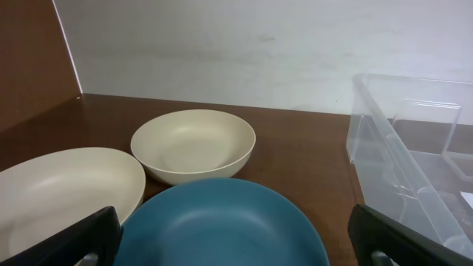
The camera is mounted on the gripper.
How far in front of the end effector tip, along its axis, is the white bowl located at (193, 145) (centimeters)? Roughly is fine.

The white bowl located at (193, 145) is 33 cm ahead.

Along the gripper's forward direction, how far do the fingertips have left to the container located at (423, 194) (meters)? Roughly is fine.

Around 0.06 m forward.

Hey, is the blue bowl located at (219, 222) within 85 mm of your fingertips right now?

No.

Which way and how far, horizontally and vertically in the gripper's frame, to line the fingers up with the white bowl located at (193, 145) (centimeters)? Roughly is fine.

To line the gripper up with the white bowl located at (193, 145) in its own frame, it should move 8 cm to the left and 15 cm down.

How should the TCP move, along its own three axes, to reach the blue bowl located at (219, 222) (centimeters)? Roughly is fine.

Measured from the fingertips in the tool frame, the blue bowl located at (219, 222) lies 2 cm to the left, 15 cm down and 14 cm forward.

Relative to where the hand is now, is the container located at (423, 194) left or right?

It's right for the container located at (423, 194).

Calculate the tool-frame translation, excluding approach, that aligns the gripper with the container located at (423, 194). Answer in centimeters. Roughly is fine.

The alignment correction needed for the container located at (423, 194) in gripper coordinates is 13 cm to the right and 4 cm down.

